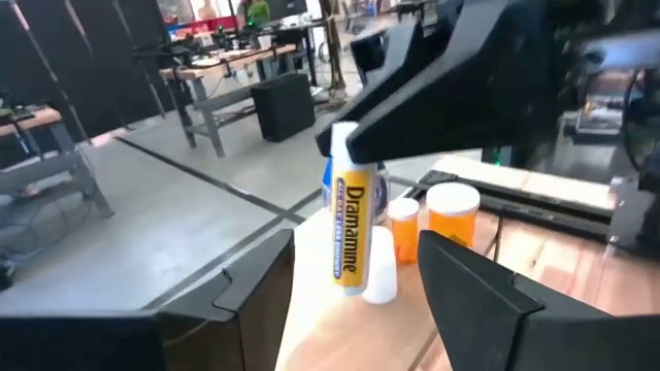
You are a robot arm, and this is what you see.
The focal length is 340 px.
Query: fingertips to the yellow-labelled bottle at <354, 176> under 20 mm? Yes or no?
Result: no
